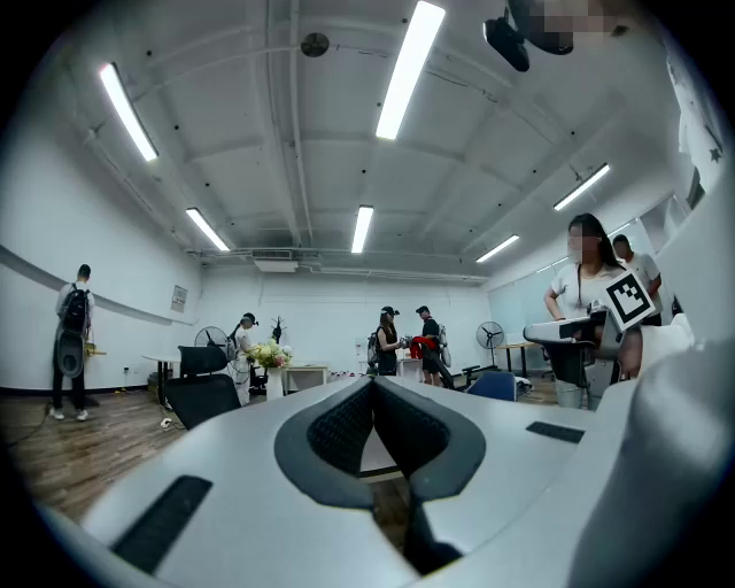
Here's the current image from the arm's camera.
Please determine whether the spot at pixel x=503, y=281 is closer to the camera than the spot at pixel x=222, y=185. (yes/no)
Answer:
No
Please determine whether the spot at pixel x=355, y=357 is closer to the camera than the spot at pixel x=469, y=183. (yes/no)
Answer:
No
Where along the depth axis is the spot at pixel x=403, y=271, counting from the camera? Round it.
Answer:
Roughly 3.9 m
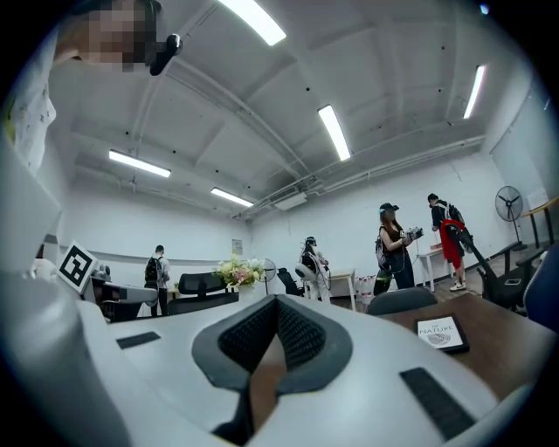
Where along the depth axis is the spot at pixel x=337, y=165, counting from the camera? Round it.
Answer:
Roughly 2.9 m
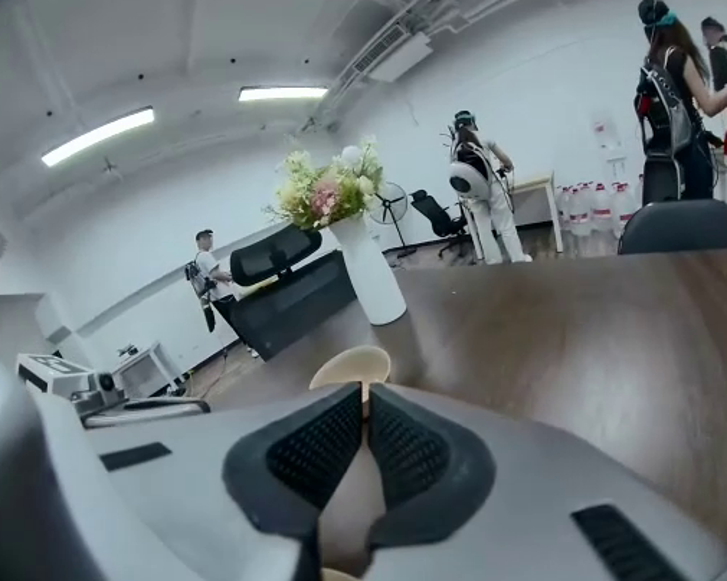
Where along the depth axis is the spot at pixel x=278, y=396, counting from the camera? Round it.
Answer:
Roughly 0.4 m
